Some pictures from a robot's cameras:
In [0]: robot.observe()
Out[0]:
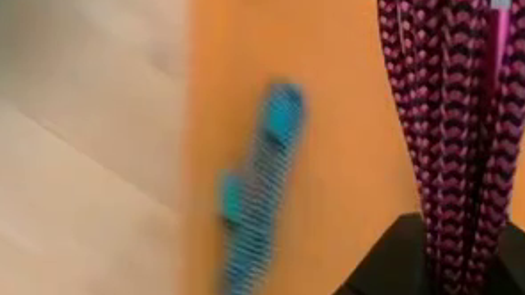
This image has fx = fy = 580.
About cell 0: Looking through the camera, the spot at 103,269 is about 10 inches away.
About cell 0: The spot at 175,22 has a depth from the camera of 10 inches.
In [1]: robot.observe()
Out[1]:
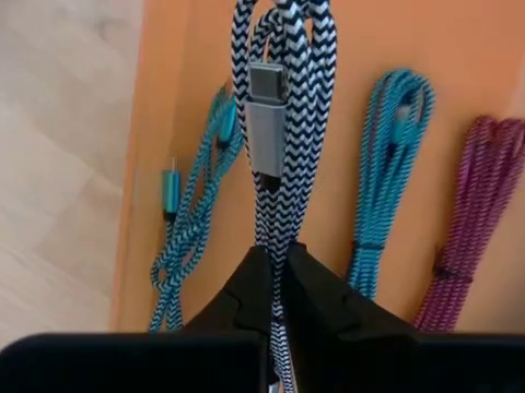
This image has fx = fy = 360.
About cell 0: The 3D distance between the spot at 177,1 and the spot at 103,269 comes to 5 inches.
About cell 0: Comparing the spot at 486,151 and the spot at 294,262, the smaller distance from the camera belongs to the spot at 486,151.
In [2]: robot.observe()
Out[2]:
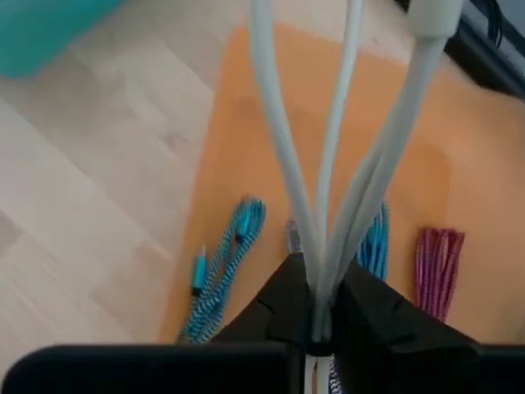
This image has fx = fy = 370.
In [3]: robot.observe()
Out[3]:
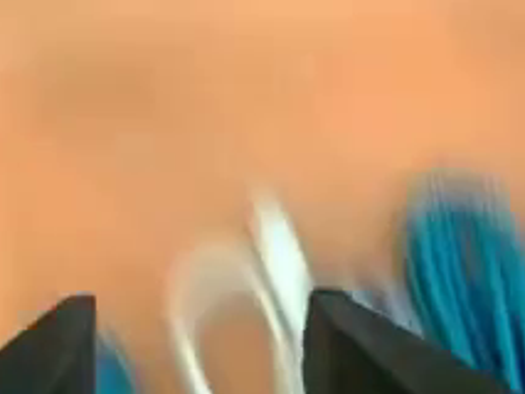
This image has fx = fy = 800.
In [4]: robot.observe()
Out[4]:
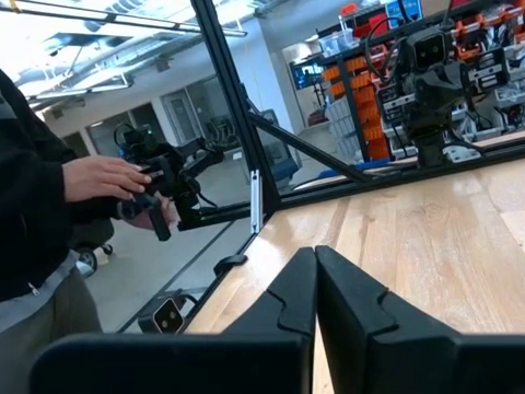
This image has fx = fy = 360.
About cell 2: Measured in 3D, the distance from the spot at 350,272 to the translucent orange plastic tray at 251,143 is 7 inches.
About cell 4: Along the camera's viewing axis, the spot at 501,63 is 19 inches out.
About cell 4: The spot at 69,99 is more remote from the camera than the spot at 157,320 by 189 inches.
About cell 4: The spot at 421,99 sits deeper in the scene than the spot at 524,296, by 7 inches.
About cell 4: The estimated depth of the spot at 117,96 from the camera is 209 inches.
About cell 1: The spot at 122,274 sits 7 inches from the camera.
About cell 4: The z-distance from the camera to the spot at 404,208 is 24 inches.
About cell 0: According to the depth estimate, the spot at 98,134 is 10 inches from the camera.
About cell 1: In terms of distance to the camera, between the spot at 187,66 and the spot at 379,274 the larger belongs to the spot at 379,274.
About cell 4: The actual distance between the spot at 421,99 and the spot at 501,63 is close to 5 inches.
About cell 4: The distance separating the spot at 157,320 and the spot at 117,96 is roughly 217 inches.
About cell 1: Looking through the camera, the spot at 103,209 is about 6 inches away.
